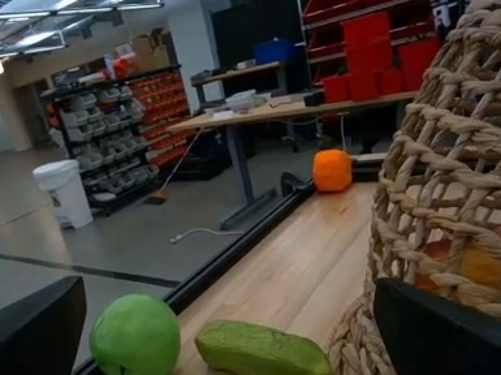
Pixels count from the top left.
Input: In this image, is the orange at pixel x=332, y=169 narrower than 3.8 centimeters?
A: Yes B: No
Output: B
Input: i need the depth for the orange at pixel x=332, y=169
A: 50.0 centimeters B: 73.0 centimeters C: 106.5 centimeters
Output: B
